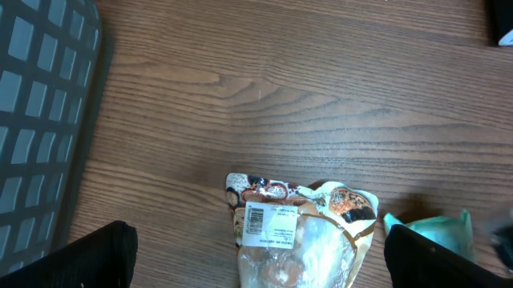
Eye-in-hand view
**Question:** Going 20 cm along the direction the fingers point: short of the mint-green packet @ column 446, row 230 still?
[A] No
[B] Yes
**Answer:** A

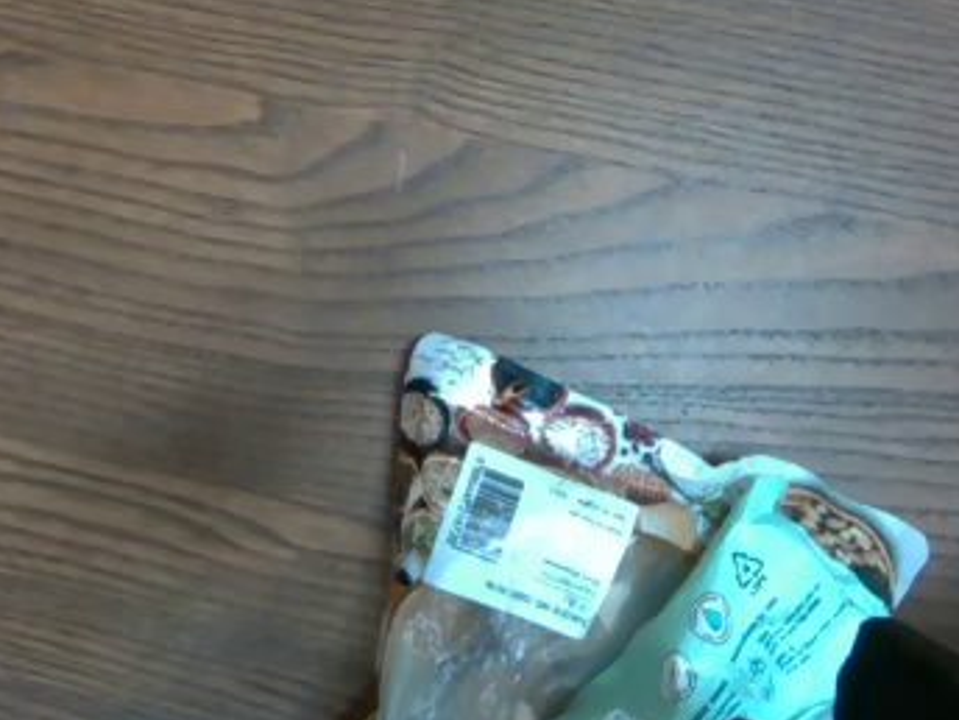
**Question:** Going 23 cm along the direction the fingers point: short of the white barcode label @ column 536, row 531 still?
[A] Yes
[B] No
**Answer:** B

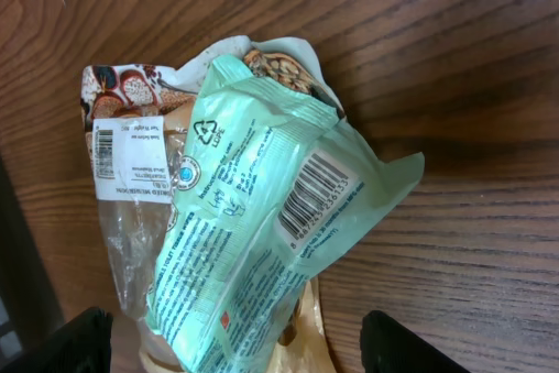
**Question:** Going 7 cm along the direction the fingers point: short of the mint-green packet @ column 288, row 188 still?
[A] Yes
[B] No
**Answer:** B

